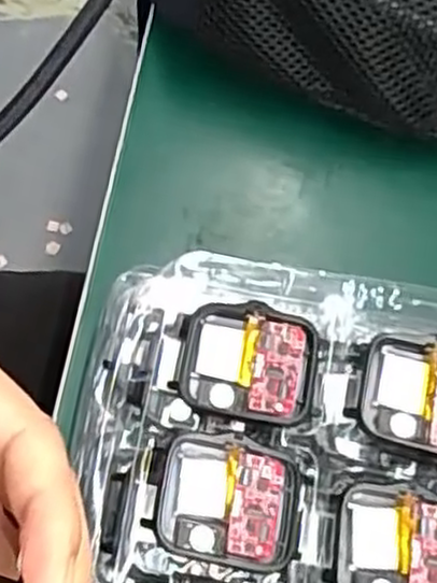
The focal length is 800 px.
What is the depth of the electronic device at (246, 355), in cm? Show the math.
Endpoints: (178, 363), (315, 363)
Actual size ≈ 4.6 cm
Size in pixels = 315 − 178 = 137 px
Distance = focal length × actual size ÷ size in pixels = 800 × 4.6 ÷ 137 = 26.9 cm
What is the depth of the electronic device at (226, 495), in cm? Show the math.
Endpoints: (160, 487), (294, 516)
Actual size ≈ 4.3 cm
Size in pixels = √((294 − 160)² + (516 − 487)²) = 137 px
Distance = focal length × actual size ÷ size in pixels = 800 × 4.3 ÷ 137 = 25.1 cm
